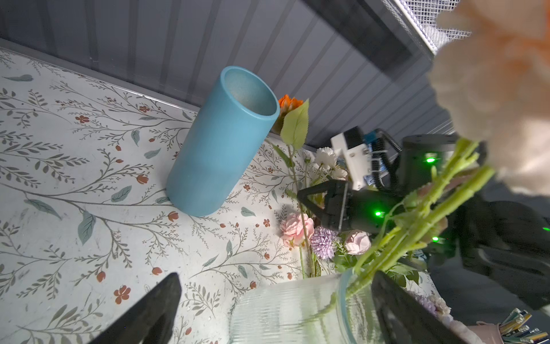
Q1. offset fingertips→the blue cylinder vase near (237, 115), gripper frame, all three axes
A1. 0.03 metres left, 0.05 metres up, 0.13 metres forward.

